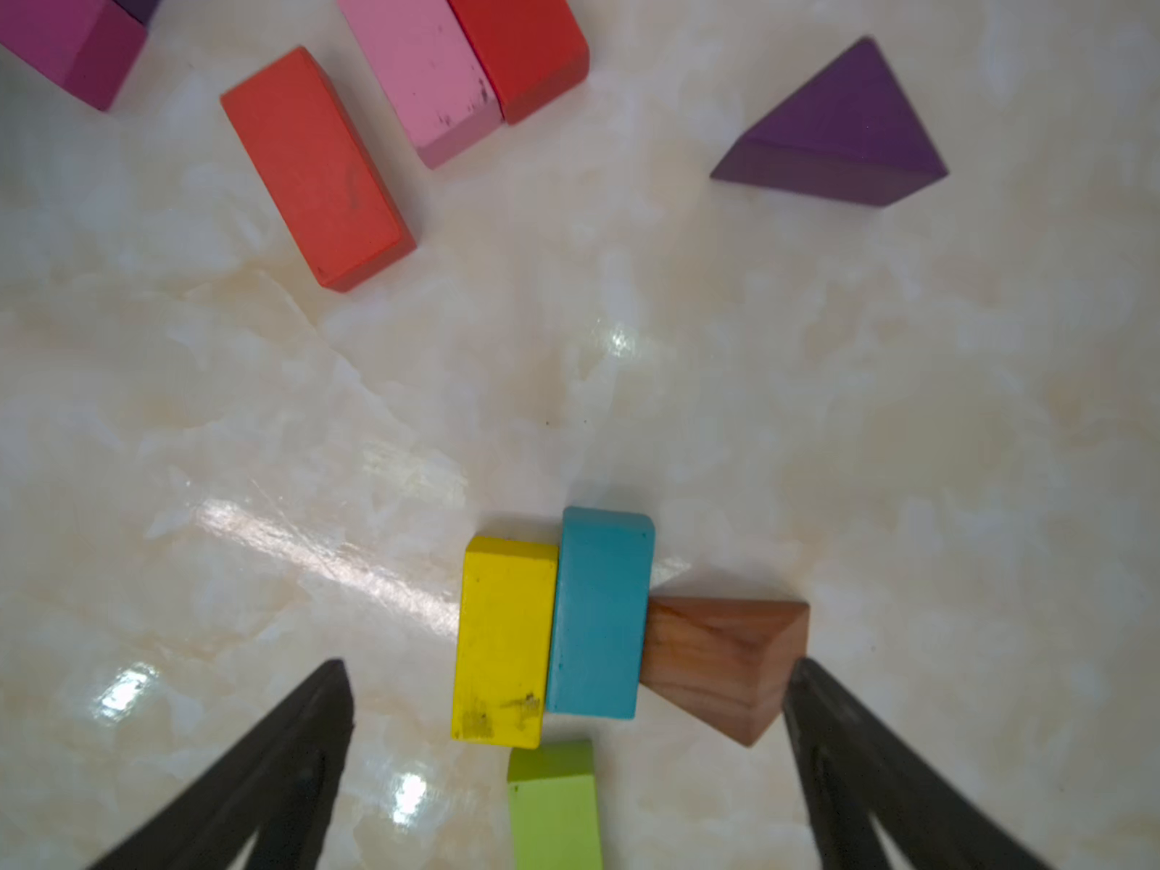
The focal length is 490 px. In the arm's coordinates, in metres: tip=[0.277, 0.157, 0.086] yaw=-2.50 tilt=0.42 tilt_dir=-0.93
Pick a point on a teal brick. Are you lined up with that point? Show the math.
Teal brick: at (599, 610)
Going straight down, the gripper lands at: (570, 575)
Gap right in the image: about 0.010 m
Gap up in the image: about -0.011 m
Image right, in the arm's axes = (cos(yaw), sin(yaw)) = (cos(-2.50), sin(-2.50)) = (-0.801, -0.598)
Image up, in the arm's axes = (-sin(yaw), cos(yaw)) = (0.598, -0.801)
Move = gap right * image right + gap up * image up = 0.010 * (-0.801, -0.598) + (-0.011) * (0.598, -0.801) = (-0.015, 0.003) m
New position = tip + move = (0.277, 0.157) + (-0.015, 0.003) = (0.262, 0.160) m
Distance to move = sqrt((-0.015)^2 + 0.003^2) = 0.015 m
Lined up (within 0.02 m)? 0.015 < 0.02, so yes
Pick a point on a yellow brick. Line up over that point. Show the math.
Yellow brick: at (505, 641)
Going straight down, the gripper lands at: (570, 575)
Gap right in the image: about -0.021 m
Gap up in the image: about -0.022 m
Image right, in the arm's axes = (cos(yaw), sin(yaw)) = (cos(-2.50), sin(-2.50)) = (-0.801, -0.598)
Image up, in the arm's axes = (-sin(yaw), cos(yaw)) = (0.598, -0.801)
Move = gap right * image right + gap up * image up = -0.021 * (-0.801, -0.598) + (-0.022) * (0.598, -0.801) = (0.004, 0.030) m
New position = tip + move = (0.277, 0.157) + (0.004, 0.030) = (0.281, 0.187) m
Distance to move = sqrt(0.004^2 + 0.030^2) = 0.030 m
Lined up already (within 0.02 m)? 0.030 >= 0.02, so no
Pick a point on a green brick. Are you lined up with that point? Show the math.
Green brick: at (554, 807)
Going straight down, the gripper lands at: (570, 575)
Gap right in the image: about -0.005 m
Gap up in the image: about -0.076 m
Image right, in the arm's axes = (cos(yaw), sin(yaw)) = (cos(-2.50), sin(-2.50)) = (-0.801, -0.598)
Image up, in the arm's axes = (-sin(yaw), cos(yaw)) = (0.598, -0.801)
Move = gap right * image right + gap up * image up = -0.005 * (-0.801, -0.598) + (-0.076) * (0.598, -0.801) = (-0.041, 0.064) m
New position = tip + move = (0.277, 0.157) + (-0.041, 0.064) = (0.236, 0.221) m
Distance to move = sqrt((-0.041)^2 + 0.064^2) = 0.076 m
Lined up (within 0.02 m)? 0.076 >= 0.02, so no
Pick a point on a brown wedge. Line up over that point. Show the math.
Brown wedge: at (725, 662)
Going straight down, the gripper lands at: (570, 575)
Gap right in the image: about 0.051 m
Gap up in the image: about -0.027 m
Image right, in the arm's axes = (cos(yaw), sin(yaw)) = (cos(-2.50), sin(-2.50)) = (-0.801, -0.598)
Image up, in the arm's axes = (-sin(yaw), cos(yaw)) = (0.598, -0.801)
Move = gap right * image right + gap up * image up = 0.051 * (-0.801, -0.598) + (-0.027) * (0.598, -0.801) = (-0.057, -0.009) m
New position = tip + move = (0.277, 0.157) + (-0.057, -0.009) = (0.220, 0.148) m
Distance to move = sqrt((-0.057)^2 + (-0.009)^2) = 0.058 m
Lined up already (within 0.02 m)? 0.058 >= 0.02, so no
